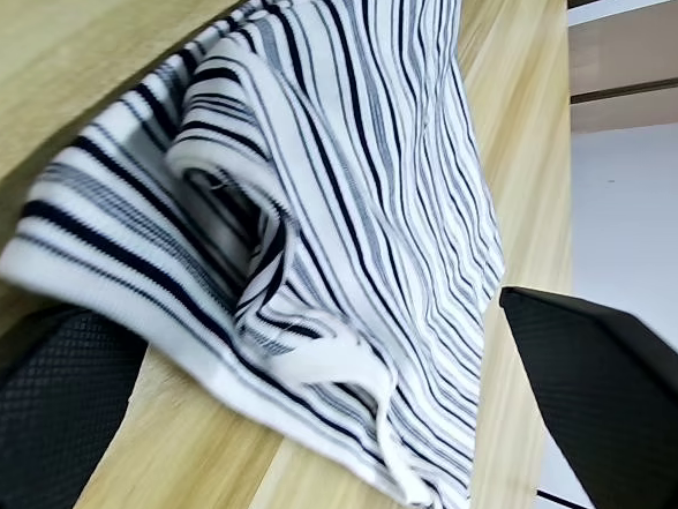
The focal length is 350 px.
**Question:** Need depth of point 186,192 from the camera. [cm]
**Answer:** 8.6 cm

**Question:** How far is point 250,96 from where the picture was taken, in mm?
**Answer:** 96 mm

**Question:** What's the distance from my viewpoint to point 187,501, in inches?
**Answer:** 3.8 in

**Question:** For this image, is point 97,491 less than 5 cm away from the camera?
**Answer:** No

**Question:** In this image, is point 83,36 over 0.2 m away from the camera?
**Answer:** No

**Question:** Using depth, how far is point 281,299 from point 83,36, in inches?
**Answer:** 3.0 in

